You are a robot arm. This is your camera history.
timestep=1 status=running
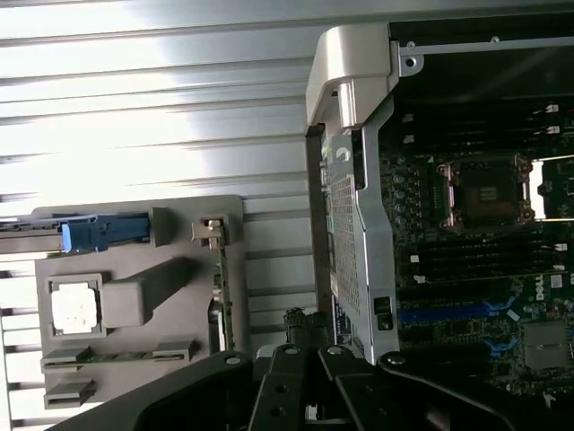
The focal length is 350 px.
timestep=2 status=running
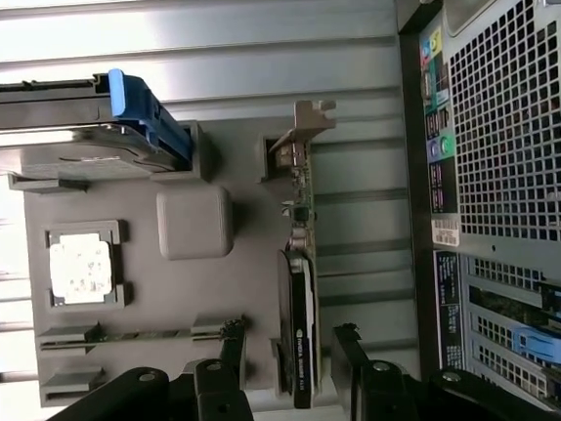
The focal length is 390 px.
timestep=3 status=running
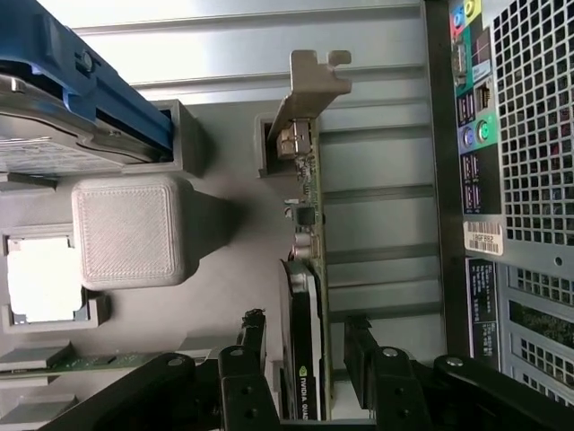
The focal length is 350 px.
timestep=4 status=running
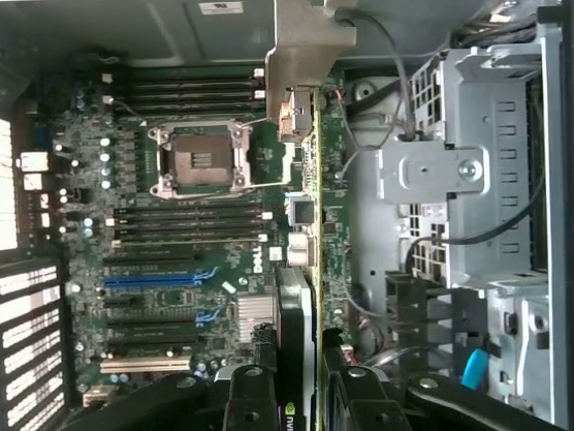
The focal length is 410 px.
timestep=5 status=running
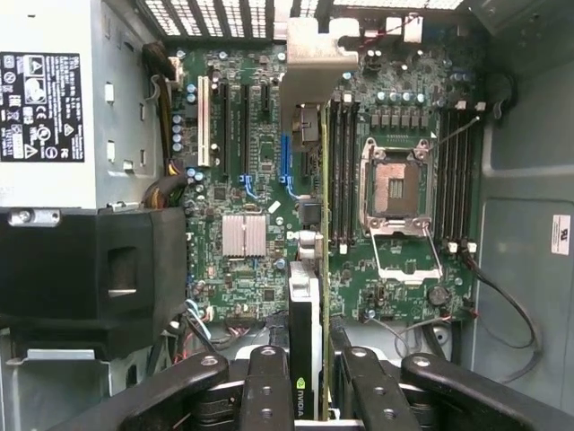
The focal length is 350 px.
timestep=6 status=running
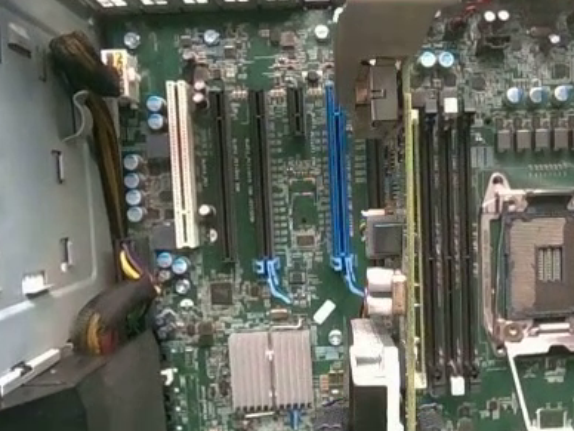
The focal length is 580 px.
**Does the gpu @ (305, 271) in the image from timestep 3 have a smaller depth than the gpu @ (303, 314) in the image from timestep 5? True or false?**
false

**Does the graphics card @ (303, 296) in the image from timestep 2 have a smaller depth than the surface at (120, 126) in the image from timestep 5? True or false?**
true

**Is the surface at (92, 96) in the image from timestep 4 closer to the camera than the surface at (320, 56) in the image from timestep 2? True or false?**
false

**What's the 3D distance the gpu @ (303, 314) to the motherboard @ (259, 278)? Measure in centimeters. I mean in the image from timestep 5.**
~25.5 cm

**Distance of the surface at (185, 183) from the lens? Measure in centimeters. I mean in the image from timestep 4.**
~39.7 cm

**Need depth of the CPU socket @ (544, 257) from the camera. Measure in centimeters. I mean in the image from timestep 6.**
~31.1 cm

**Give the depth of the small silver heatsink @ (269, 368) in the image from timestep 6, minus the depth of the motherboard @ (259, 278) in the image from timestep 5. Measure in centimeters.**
-5.4 cm

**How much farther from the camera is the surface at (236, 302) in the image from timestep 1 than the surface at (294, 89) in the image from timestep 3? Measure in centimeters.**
26.1 cm

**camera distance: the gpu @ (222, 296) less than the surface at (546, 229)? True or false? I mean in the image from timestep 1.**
true

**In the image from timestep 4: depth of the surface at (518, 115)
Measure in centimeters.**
~33.3 cm

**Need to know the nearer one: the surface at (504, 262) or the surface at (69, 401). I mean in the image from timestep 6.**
the surface at (69, 401)

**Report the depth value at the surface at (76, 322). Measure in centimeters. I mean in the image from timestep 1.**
~34.9 cm

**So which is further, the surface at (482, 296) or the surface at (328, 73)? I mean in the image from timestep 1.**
the surface at (482, 296)

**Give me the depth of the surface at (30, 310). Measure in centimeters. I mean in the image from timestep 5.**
~22.1 cm

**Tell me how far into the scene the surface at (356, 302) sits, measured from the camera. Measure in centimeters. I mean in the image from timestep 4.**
~41.3 cm

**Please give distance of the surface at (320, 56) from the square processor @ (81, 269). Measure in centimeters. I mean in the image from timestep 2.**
~23.8 cm

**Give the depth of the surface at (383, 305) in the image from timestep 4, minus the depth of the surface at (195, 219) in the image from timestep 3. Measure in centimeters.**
31.4 cm

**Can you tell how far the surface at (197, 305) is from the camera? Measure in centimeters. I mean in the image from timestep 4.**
~40.1 cm

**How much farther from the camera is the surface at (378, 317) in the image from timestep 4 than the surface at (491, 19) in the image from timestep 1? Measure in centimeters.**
20.9 cm

